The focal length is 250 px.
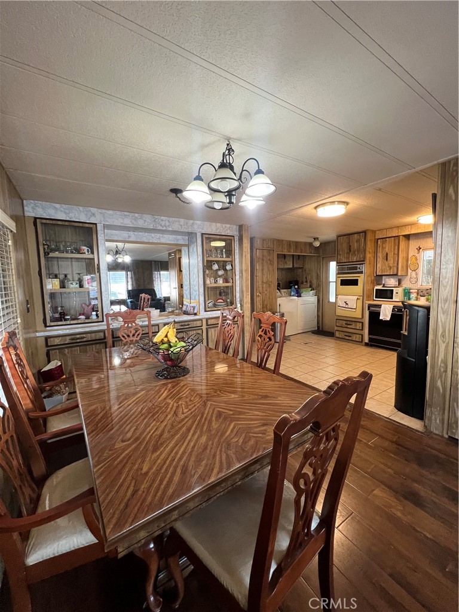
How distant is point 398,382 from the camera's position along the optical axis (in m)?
2.68

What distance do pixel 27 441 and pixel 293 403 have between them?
4.24 ft

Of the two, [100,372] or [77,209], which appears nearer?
[100,372]

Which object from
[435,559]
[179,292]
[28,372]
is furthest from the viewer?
[179,292]

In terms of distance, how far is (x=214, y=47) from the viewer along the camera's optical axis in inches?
41.3

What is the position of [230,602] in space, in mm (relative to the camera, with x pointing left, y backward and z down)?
(-3, -807, 948)

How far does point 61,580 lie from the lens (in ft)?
3.96

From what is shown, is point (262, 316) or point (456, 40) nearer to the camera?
point (456, 40)

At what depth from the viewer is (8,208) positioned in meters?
2.10

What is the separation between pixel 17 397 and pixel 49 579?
35.5 inches

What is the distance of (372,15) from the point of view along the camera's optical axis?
942 mm

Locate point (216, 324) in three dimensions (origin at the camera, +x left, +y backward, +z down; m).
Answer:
(0.23, -4.26, 0.32)

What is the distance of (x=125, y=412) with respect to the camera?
1.24 metres

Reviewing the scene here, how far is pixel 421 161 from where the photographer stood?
6.86ft

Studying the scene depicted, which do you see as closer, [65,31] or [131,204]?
[65,31]

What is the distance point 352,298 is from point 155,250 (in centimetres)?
438

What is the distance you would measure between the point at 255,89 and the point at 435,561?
252cm

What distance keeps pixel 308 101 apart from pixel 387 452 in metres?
2.53

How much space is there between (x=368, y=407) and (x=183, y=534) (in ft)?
8.05

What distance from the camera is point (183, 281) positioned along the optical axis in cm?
452

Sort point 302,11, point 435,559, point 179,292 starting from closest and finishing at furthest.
point 302,11 < point 435,559 < point 179,292

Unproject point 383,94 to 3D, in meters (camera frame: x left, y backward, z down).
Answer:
(-0.82, -1.34, -1.12)

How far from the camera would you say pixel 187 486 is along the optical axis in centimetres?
78
